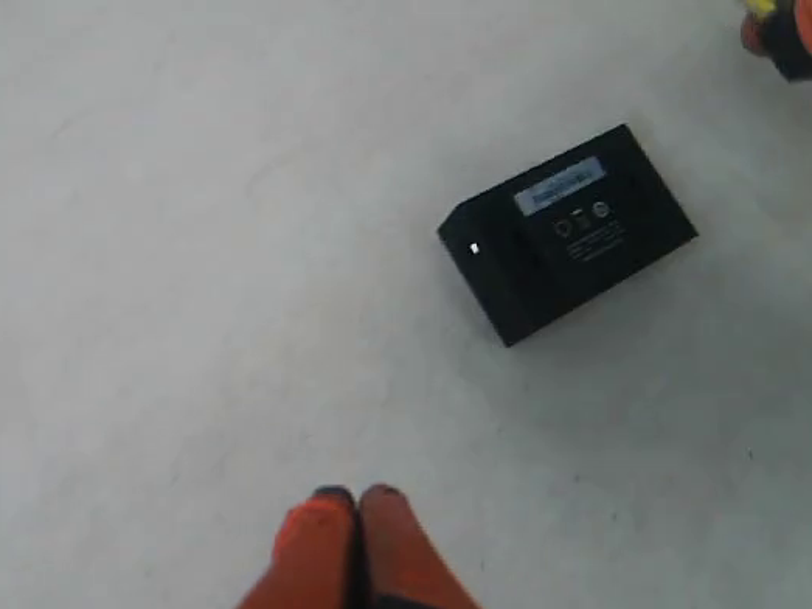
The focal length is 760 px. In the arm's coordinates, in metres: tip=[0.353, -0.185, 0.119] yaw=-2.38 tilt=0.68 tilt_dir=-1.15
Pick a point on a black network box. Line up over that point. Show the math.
Black network box: at (553, 236)
Where the gripper would land: (251, 547)
Offset right in the picture ~ 0.097 m
Offset up in the picture ~ 0.105 m
Picture right, in the arm's axes = (cos(yaw), sin(yaw)) = (cos(-2.38), sin(-2.38)) = (-0.724, -0.690)
Picture up, in the arm's axes = (-sin(yaw), cos(yaw)) = (0.690, -0.724)
Move = offset right * picture right + offset up * picture up = 0.097 * (-0.724, -0.690) + 0.105 * (0.690, -0.724) = (0.002, -0.143) m
Target = tip + move = (0.353, -0.185) + (0.002, -0.143) = (0.355, -0.328) m
Distance to move = sqrt(0.002**2 + (-0.143)**2) = 0.143 m
Lined up to begin with (within 0.02 m)? 0.143 >= 0.02, so no
